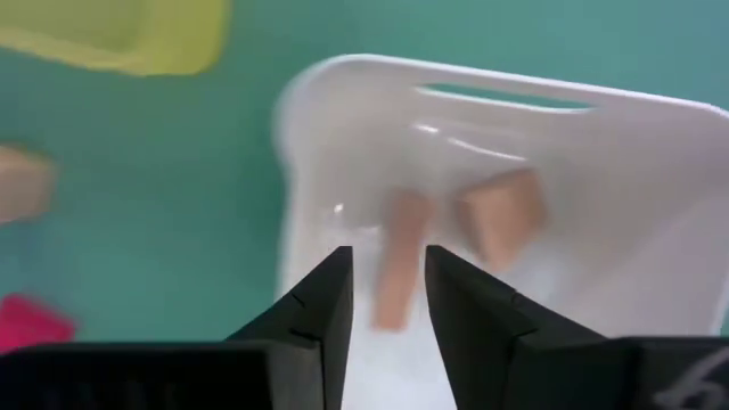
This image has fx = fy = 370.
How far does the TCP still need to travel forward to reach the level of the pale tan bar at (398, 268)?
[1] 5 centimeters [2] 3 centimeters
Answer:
[1] 5 centimeters
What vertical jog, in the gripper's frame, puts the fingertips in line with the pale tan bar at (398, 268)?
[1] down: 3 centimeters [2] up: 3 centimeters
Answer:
[1] down: 3 centimeters
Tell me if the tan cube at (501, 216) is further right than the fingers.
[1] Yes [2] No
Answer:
[1] Yes
